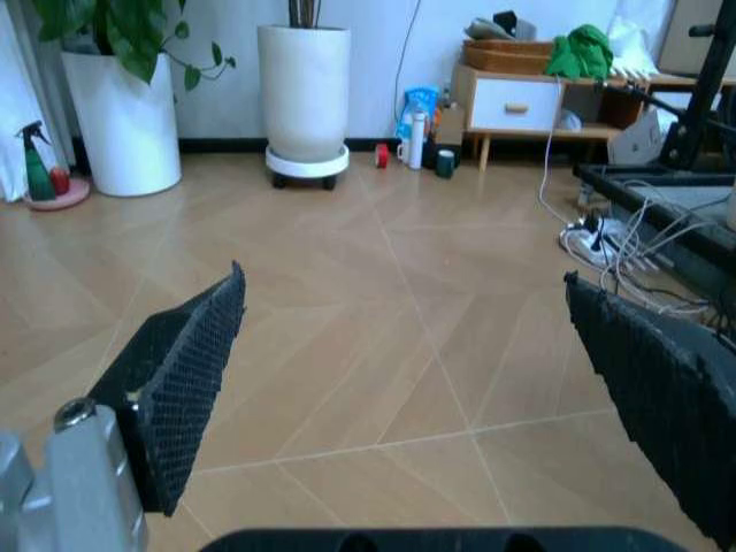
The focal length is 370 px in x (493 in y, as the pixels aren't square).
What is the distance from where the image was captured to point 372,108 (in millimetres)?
2082

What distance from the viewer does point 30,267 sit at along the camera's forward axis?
1119 millimetres

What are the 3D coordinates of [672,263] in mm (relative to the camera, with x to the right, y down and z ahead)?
(1069, -39, 1278)

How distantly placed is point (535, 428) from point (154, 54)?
59.02 inches

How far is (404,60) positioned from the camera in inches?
79.14

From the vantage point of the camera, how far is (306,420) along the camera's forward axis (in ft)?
2.54

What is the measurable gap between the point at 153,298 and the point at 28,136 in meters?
0.81

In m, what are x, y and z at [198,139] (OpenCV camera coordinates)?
(-0.892, -0.559, 1.983)

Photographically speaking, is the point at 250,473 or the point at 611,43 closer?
the point at 250,473

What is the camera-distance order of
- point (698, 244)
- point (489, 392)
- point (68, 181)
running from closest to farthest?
1. point (489, 392)
2. point (698, 244)
3. point (68, 181)

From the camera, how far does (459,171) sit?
6.549ft

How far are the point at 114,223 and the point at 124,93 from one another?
1.221ft

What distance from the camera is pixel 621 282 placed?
1229mm

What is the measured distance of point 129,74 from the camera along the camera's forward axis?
1373 millimetres

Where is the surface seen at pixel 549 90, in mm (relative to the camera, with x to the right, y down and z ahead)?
(935, -718, 1874)

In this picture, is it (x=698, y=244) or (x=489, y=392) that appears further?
(x=698, y=244)

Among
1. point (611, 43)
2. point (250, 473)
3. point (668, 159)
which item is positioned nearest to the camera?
point (250, 473)

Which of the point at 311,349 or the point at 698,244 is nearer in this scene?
the point at 311,349

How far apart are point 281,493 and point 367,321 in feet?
1.47

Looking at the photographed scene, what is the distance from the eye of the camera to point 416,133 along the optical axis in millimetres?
1937

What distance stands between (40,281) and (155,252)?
0.999 feet

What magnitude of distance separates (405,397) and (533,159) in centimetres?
183.1

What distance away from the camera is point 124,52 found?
128.9 cm
